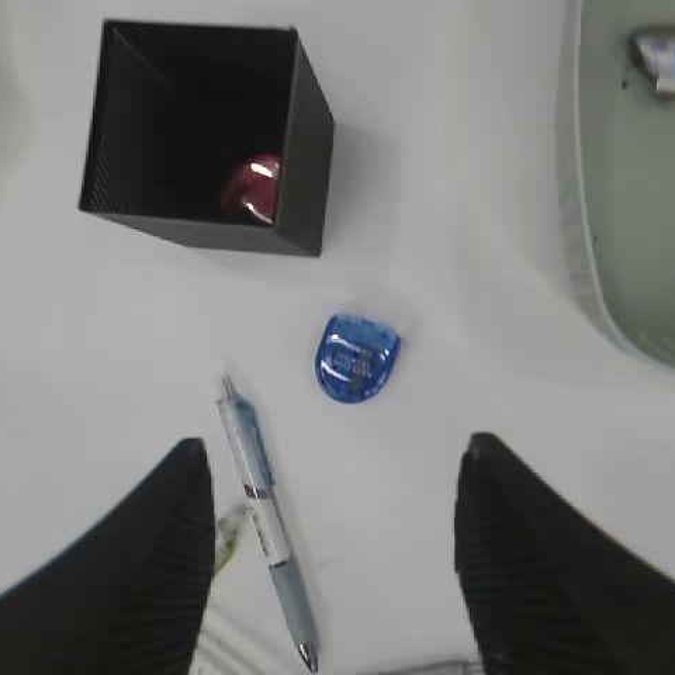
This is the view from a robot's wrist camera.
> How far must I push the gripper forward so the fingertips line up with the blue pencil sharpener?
18.5 centimetres
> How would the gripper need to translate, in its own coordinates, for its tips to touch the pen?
3.0 centimetres left / 15.7 centimetres down / 16.4 centimetres forward
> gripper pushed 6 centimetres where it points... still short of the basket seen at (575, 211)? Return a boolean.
true
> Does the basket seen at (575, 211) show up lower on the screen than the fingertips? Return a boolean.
false
